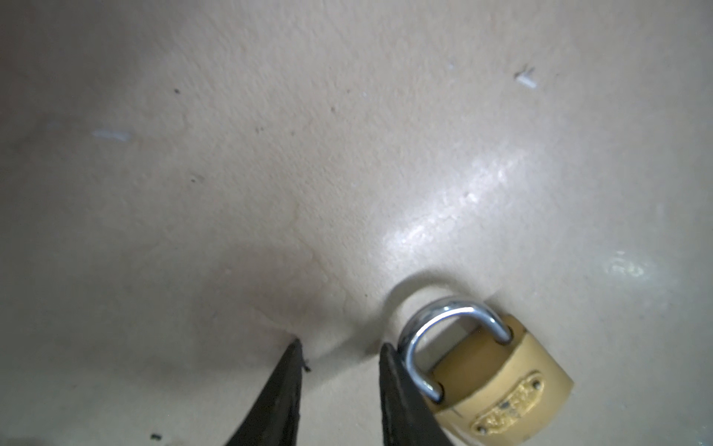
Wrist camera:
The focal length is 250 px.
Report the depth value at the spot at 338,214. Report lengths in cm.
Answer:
About 8.1 cm
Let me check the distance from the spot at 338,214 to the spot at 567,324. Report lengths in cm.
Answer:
About 11.0 cm
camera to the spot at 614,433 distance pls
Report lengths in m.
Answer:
About 0.134 m
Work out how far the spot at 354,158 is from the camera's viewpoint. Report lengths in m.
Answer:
About 0.076 m
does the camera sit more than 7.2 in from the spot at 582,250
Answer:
No
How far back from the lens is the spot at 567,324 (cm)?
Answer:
About 10.6 cm
